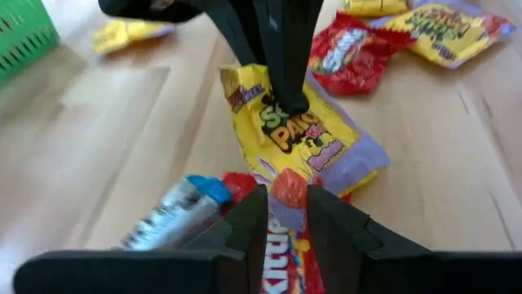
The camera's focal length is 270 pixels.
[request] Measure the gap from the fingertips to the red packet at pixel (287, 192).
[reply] About 0.2 centimeters straight-line.
